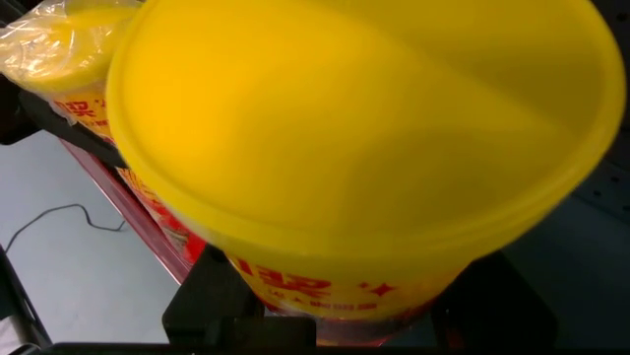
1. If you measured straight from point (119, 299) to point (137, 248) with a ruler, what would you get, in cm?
Approx. 18.8 centimetres.
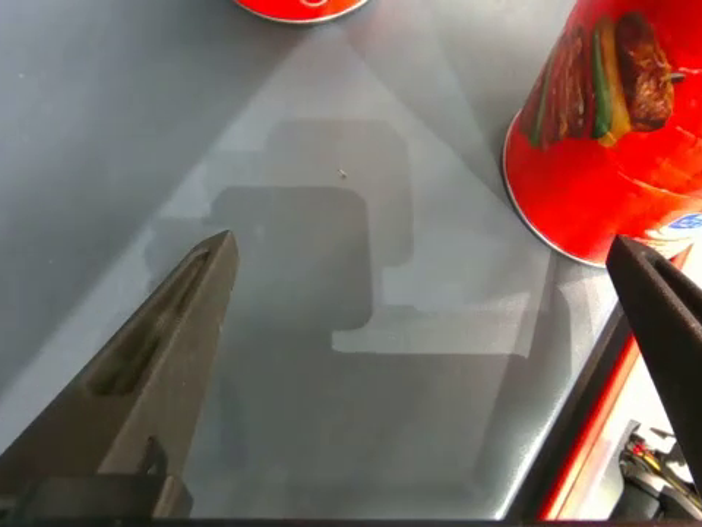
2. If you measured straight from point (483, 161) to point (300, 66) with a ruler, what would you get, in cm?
Approx. 7.6 centimetres.
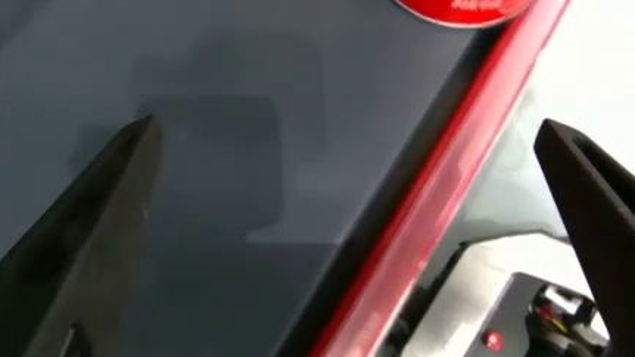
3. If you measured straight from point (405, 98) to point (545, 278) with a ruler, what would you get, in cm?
Approx. 82.4 centimetres.
